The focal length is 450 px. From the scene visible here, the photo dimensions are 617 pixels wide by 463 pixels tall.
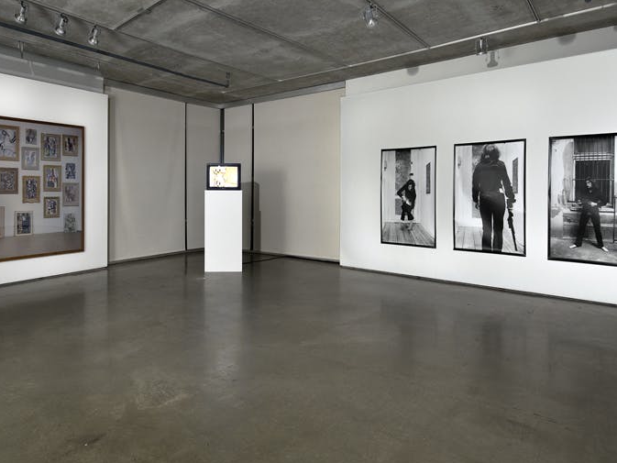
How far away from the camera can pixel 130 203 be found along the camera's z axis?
10.0m

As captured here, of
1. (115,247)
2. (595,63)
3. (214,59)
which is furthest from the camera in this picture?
(115,247)

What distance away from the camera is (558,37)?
7293 millimetres

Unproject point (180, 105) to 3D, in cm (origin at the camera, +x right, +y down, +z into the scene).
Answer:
(-327, -319, 1116)

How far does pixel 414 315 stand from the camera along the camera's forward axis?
5.89 m

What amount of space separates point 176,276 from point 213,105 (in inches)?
227

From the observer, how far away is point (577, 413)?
3.35m

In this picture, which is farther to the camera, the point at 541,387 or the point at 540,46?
the point at 540,46

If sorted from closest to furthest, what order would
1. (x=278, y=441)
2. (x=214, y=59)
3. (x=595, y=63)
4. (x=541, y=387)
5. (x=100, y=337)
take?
(x=278, y=441) → (x=541, y=387) → (x=100, y=337) → (x=595, y=63) → (x=214, y=59)

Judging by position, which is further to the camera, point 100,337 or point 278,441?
point 100,337

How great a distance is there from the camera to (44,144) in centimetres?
769

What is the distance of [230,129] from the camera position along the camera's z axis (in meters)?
12.2

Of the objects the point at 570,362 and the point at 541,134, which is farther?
the point at 541,134

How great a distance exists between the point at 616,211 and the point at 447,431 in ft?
17.0

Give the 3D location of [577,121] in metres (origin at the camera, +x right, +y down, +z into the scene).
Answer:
(3.87, -1.59, 6.86)

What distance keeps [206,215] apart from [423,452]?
676 centimetres

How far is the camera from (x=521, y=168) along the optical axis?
736 cm

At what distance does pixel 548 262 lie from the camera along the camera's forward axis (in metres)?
7.15

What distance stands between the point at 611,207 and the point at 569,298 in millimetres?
1418

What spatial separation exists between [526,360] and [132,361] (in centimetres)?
370

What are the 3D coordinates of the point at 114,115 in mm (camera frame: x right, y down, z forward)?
(-4282, -2539, 9537)

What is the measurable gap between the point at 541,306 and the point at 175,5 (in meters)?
6.46

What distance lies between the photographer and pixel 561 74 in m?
6.96
